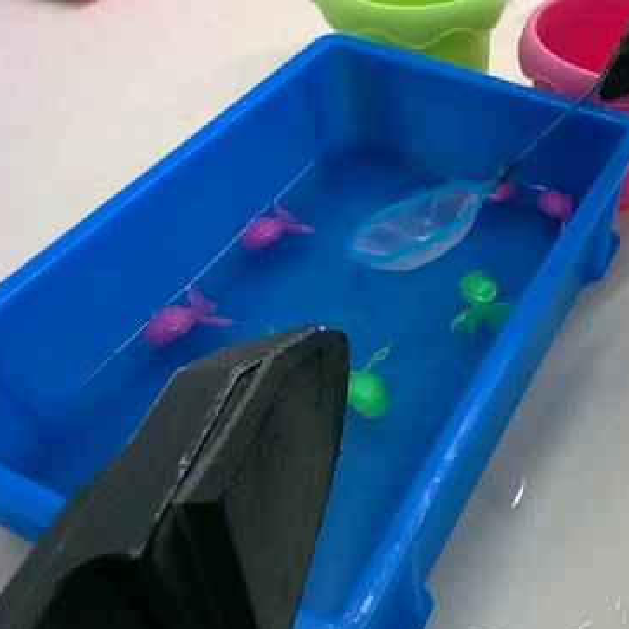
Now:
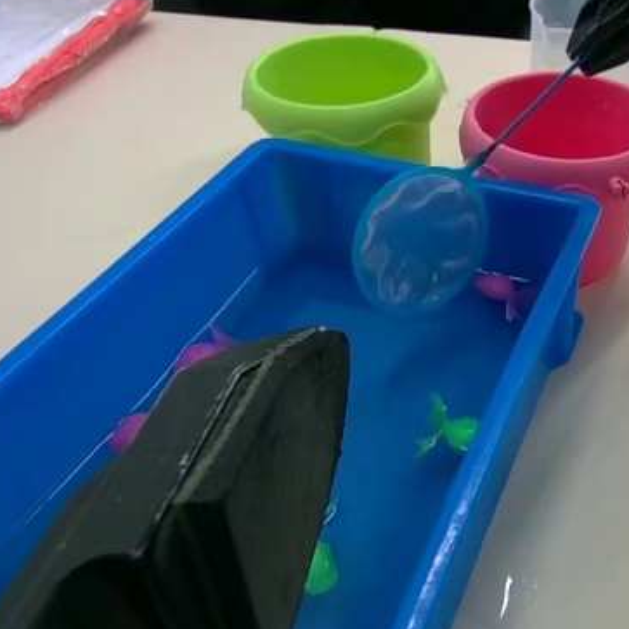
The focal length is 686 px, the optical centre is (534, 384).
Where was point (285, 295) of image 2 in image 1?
[338, 190]
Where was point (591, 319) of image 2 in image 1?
[628, 241]
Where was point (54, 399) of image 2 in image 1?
[126, 261]
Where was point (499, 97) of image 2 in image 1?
[562, 11]
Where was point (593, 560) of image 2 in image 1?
[604, 462]
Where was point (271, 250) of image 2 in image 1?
[328, 145]
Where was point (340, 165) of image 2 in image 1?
[401, 66]
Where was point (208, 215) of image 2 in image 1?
[273, 104]
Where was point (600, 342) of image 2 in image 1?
out of view
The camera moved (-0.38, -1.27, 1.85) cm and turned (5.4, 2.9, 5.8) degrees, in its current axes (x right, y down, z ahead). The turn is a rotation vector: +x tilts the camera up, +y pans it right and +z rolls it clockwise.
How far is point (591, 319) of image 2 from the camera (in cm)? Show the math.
Match in image 1: (628, 241)
Lens distortion: small
Without the rotation = (628, 241) rotated by (-5.4, -2.9, -5.8) degrees = (580, 301)
Parallax in y = 301 - 319 = -18 px
Pixels from centre = 301 - 384 = -83 px
Depth = (focal length * move down - pixels from centre * move ahead) / parallax = (686 * (-1.27) - (-83) * 1.85) / (-18) = (-871.22 - (-153.55)) / (-18) = -717.67 / (-18) = 39.9 cm
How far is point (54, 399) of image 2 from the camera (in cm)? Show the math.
Match in image 1: (126, 261)
Lens distortion: small
Without the rotation = (126, 261) rotated by (-5.4, -2.9, -5.8) degrees = (74, 368)
Parallax in y = 368 - 399 = -31 px
Pixels from centre = 368 - 384 = -16 px
Depth = (focal length * move down - pixels from centre * move ahead) / parallax = (686 * (-1.27) - (-16) * 1.85) / (-31) = (-871.22 - (-29.6)) / (-31) = -841.62 / (-31) = 27.1 cm
